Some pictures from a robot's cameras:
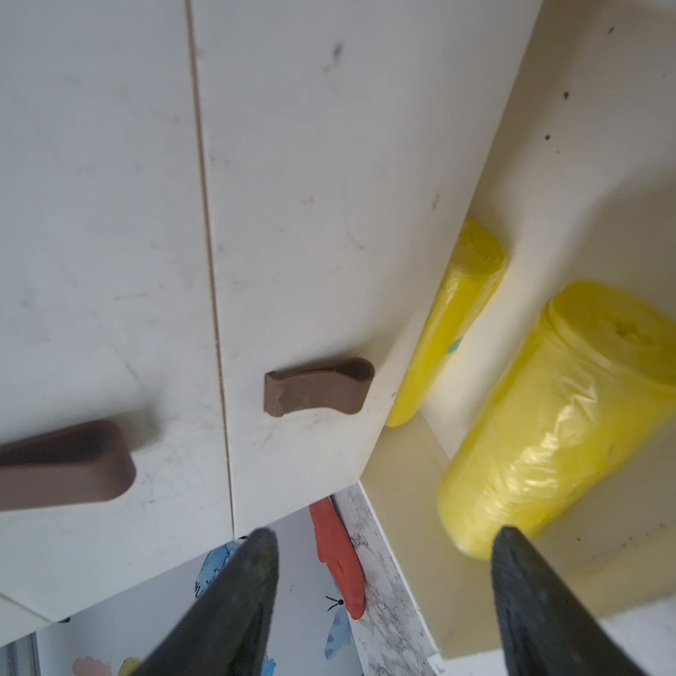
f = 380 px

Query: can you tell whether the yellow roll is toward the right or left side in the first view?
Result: right
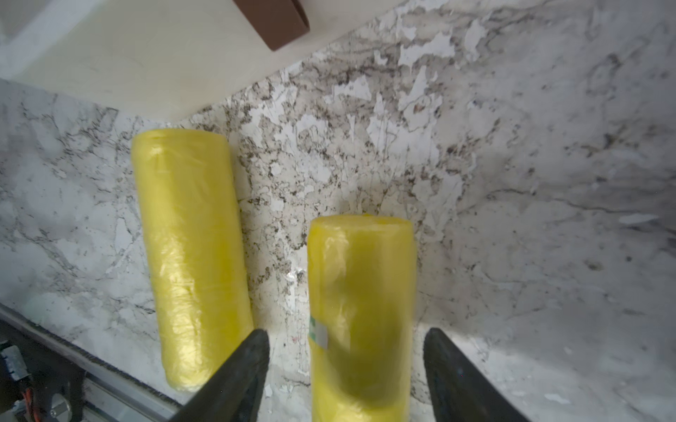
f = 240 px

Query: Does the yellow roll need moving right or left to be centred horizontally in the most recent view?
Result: right
